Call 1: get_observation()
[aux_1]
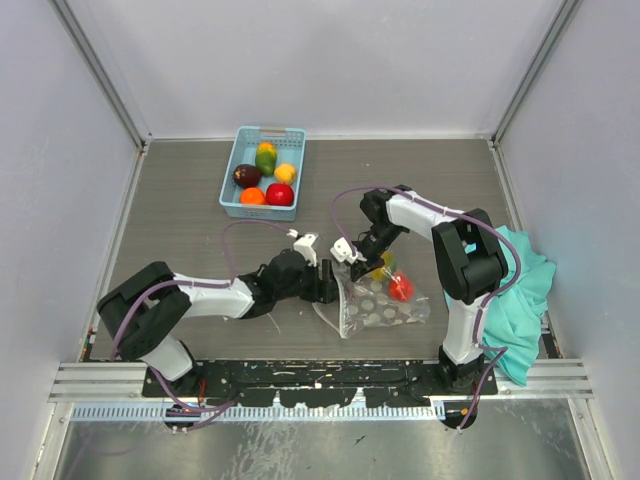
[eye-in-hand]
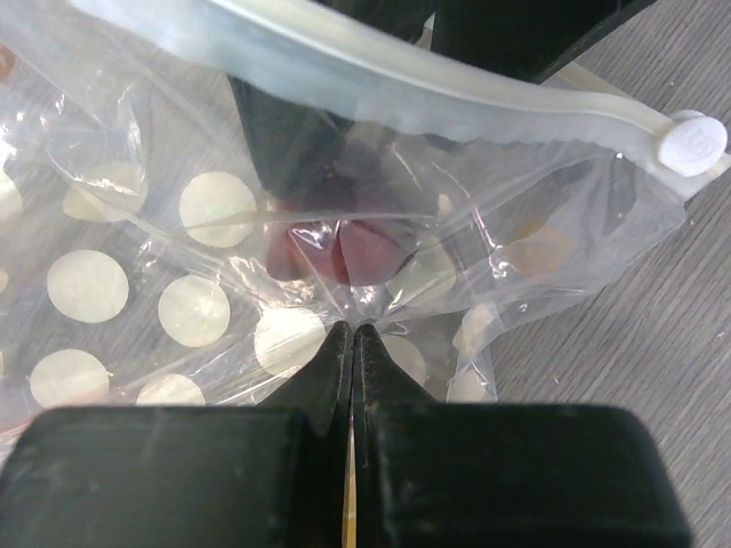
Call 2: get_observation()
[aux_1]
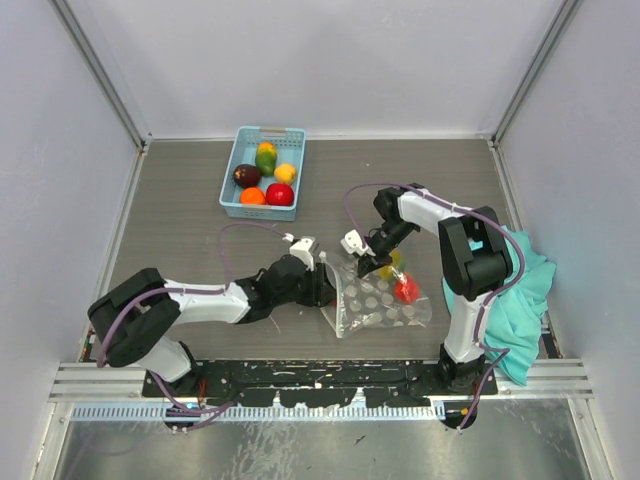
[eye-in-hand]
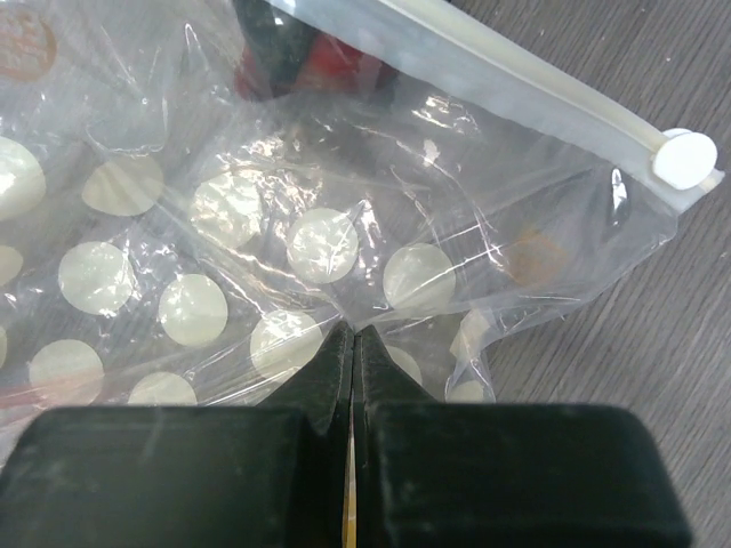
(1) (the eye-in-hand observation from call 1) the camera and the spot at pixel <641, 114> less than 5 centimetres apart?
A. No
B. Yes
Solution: A
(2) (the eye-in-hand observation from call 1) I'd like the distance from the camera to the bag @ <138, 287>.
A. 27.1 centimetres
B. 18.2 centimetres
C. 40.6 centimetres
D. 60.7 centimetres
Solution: B
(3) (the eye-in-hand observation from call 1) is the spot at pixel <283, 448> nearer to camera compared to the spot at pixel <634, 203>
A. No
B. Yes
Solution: B
